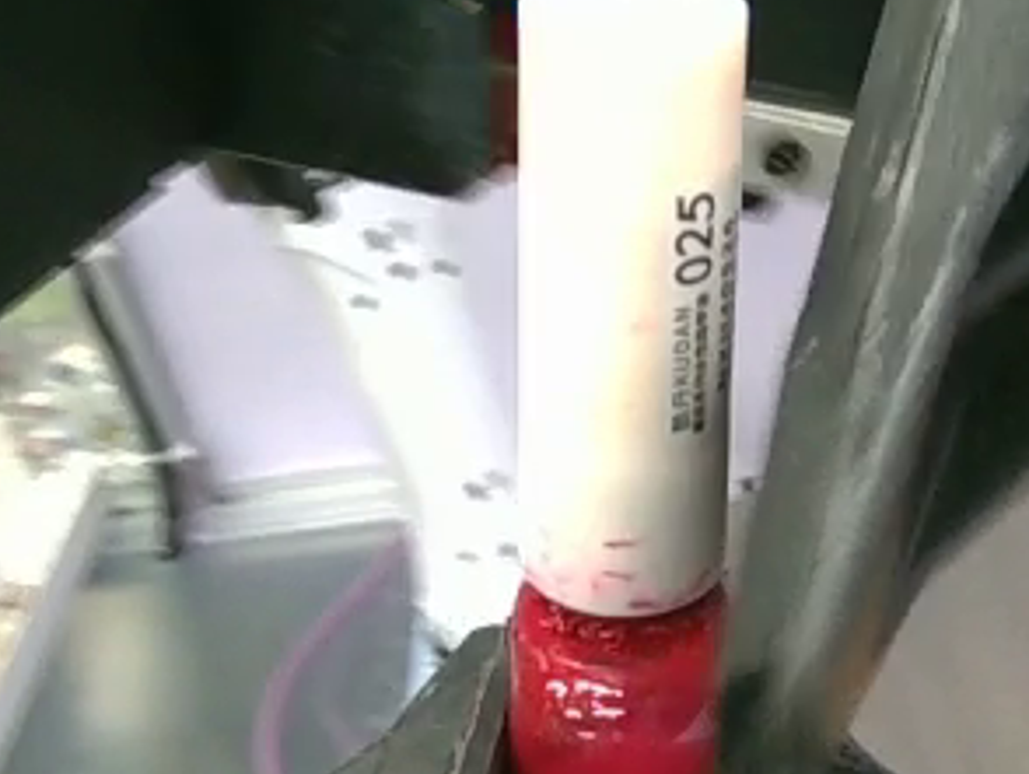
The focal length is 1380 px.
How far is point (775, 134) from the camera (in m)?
0.158
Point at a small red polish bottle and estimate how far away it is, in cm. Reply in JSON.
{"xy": [631, 57], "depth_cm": 8.6}
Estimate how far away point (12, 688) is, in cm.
76.1
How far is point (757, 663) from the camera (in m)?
0.092
